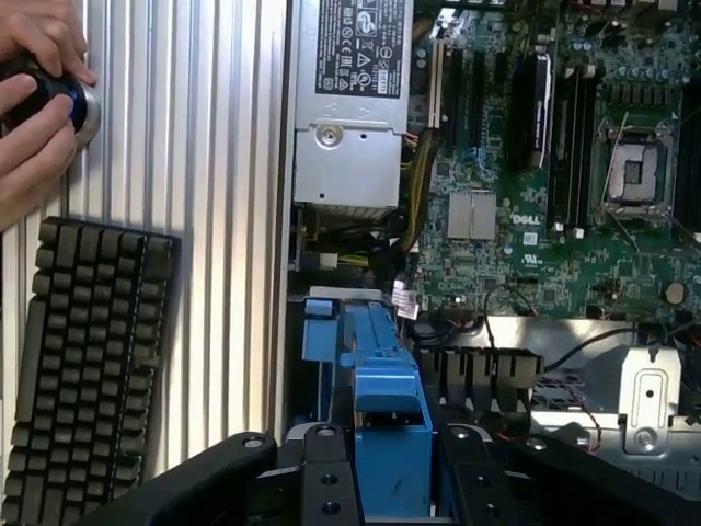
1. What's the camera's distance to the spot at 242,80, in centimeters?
42.0 cm.
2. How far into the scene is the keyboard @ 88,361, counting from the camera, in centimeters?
39.5 cm.
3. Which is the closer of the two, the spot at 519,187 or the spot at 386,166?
The spot at 386,166.
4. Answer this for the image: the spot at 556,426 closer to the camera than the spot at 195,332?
Yep.
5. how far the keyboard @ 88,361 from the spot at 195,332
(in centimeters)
9.7 cm.
